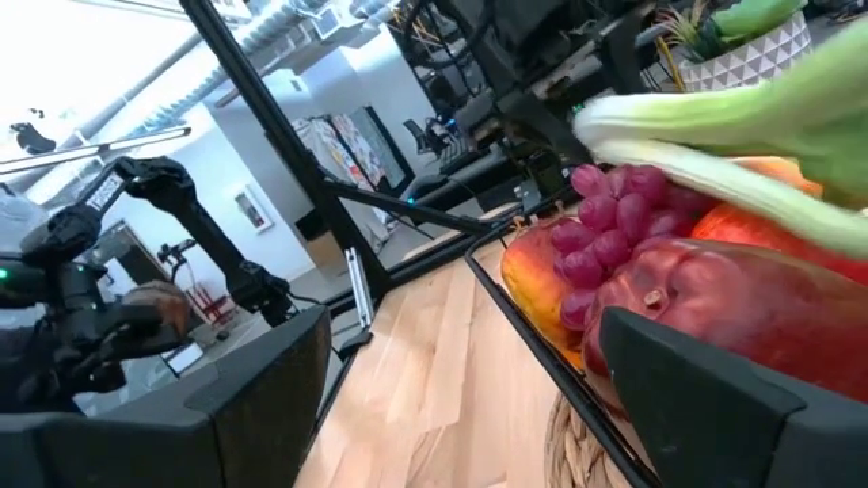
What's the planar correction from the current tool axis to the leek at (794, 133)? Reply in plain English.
Getting the TCP in line with the leek at (794, 133) takes 126 mm to the right and 38 mm up.
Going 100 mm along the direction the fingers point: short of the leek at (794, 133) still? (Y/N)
N.
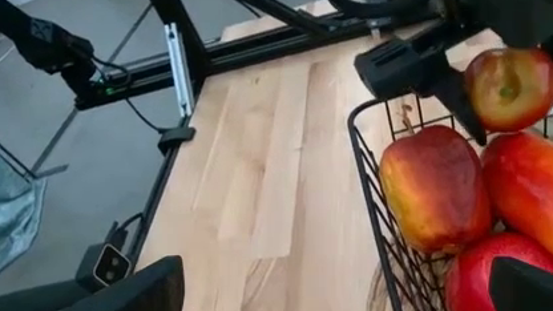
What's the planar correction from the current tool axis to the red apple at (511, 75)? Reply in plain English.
Getting the TCP in line with the red apple at (511, 75) takes 129 mm to the right and 32 mm up.
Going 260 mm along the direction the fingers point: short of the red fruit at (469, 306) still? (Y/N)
N.
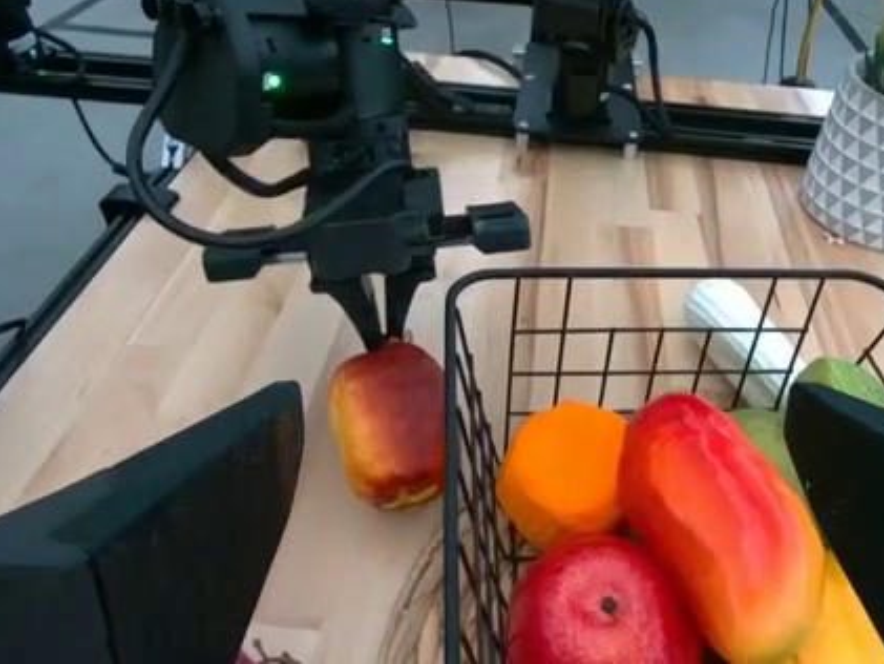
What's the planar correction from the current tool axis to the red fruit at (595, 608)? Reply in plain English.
Getting the TCP in line with the red fruit at (595, 608) takes 29 mm to the right and 147 mm down.
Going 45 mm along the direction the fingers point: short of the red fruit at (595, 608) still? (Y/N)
Y.
